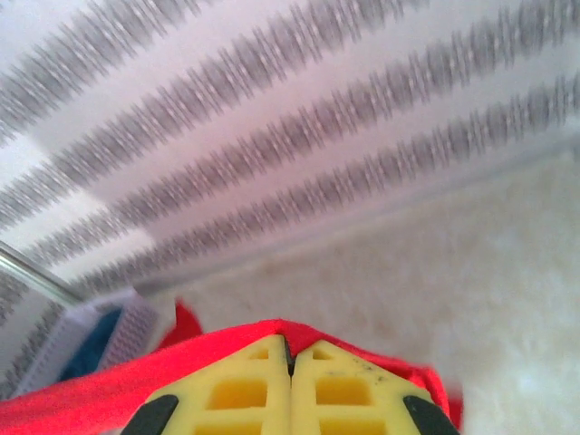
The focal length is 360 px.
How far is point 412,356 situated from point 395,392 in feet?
1.498

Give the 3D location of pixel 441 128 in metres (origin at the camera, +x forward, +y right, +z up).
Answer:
(0.581, 0.248, 0.153)

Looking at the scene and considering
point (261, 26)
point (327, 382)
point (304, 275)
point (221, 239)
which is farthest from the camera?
point (221, 239)

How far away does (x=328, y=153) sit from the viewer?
0.625 meters

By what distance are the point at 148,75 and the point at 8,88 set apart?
0.236 meters

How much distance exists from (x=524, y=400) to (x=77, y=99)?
743 millimetres

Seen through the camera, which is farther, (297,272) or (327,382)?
(297,272)

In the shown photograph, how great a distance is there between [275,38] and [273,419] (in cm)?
53.0

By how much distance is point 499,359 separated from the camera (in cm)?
41.7

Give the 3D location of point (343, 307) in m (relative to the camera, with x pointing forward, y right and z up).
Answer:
(0.575, 0.087, -0.139)

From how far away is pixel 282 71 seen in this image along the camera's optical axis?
53.0 cm

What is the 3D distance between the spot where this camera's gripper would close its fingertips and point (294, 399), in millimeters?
30

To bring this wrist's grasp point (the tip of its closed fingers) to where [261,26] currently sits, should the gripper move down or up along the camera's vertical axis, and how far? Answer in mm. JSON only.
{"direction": "up", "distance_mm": 305}

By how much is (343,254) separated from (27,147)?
0.609 meters

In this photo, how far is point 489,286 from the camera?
47.9cm

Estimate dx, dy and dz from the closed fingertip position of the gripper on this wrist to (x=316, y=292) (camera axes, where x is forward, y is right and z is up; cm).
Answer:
(53.1, 4.6, -8.9)

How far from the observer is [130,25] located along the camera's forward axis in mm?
497

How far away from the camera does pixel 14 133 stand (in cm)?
62.4

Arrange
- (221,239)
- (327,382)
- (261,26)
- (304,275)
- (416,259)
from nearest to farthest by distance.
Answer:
(327,382)
(261,26)
(416,259)
(304,275)
(221,239)

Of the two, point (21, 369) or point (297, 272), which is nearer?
point (297, 272)

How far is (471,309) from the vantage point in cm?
47.2

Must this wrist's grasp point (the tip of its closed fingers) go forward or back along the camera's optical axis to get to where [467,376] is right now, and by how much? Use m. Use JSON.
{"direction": "forward", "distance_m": 0.329}

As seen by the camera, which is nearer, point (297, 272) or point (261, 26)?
point (261, 26)

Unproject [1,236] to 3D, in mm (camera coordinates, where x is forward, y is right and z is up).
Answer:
(814, -667, -36)

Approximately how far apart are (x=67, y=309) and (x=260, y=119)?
68.8cm

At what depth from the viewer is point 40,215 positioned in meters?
0.761

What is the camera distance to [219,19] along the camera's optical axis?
1.595ft
